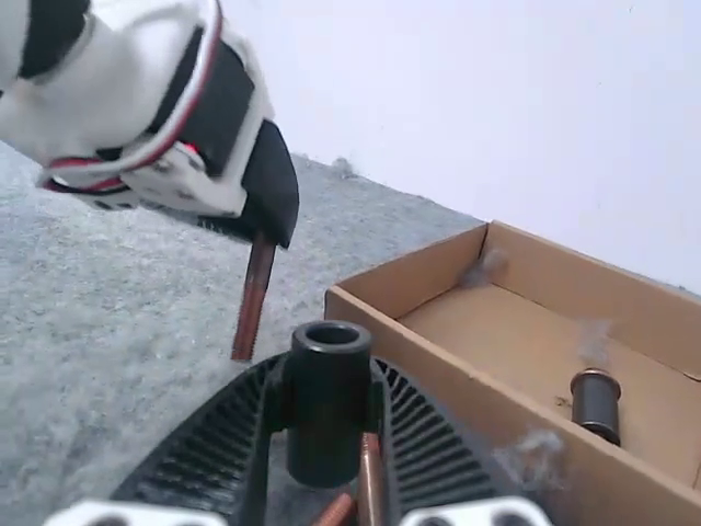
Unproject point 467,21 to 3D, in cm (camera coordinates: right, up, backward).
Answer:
(8.8, 20.3, -41.6)

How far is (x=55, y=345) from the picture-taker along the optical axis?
22.6 cm

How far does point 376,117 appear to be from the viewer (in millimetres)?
495

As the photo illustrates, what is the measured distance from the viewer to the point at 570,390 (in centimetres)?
24.1

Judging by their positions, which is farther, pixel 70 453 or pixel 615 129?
pixel 615 129

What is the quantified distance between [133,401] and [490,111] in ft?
1.158

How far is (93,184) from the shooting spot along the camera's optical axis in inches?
5.27

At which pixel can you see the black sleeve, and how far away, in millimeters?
(325,400), 113 millimeters

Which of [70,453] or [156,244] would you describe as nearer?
[70,453]

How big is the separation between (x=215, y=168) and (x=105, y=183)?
2.9cm

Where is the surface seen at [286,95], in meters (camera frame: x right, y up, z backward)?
(-0.086, 0.191, -0.563)

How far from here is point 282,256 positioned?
1.095ft

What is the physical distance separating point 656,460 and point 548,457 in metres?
0.080

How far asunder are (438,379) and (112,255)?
0.228m

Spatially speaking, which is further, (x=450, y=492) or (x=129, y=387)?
(x=129, y=387)

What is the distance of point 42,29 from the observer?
0.349ft

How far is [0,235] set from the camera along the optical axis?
1.039ft

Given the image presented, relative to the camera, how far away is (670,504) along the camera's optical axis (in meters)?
0.147
